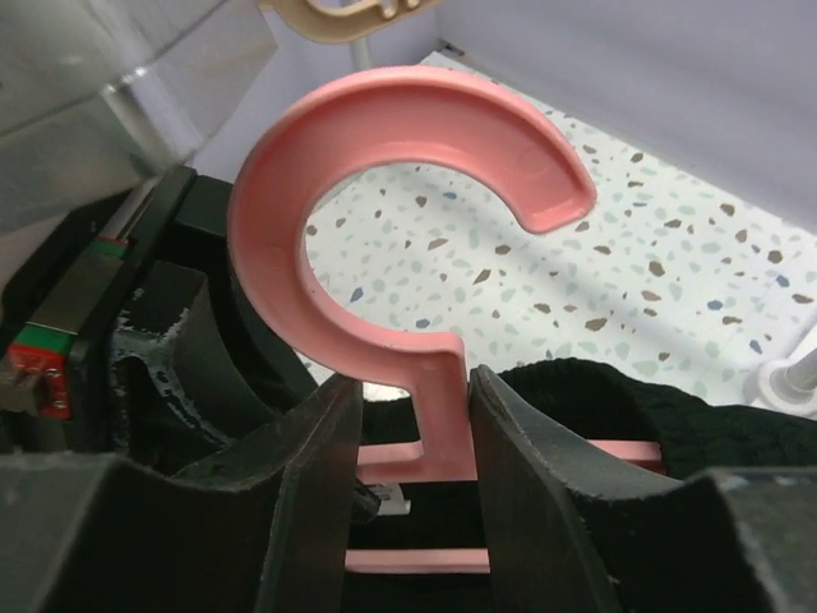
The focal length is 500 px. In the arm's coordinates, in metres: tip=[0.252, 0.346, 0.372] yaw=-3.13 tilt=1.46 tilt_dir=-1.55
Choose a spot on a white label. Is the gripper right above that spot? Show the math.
White label: at (392, 501)
Where the gripper would land: (414, 374)
Error right in the picture ≈ -0.016 m
Error up in the picture ≈ -0.023 m
Picture right, in the arm's axes = (cos(yaw), sin(yaw)) = (cos(-3.13), sin(-3.13)) = (-1.000, -0.012)
Picture up, in the arm's axes = (-sin(yaw), cos(yaw)) = (0.012, -1.000)
Move = error right · picture right + error up · picture up = -0.016 · (-1.000, -0.012) + (-0.023) · (0.012, -1.000) = (0.016, 0.023) m
Goal = tip + move = (0.252, 0.346) + (0.016, 0.023) = (0.268, 0.369) m
Distance to move = √(0.016² + 0.023²) = 0.028 m
Lined up (within 0.02 m)? 0.028 ≥ 0.02, so no
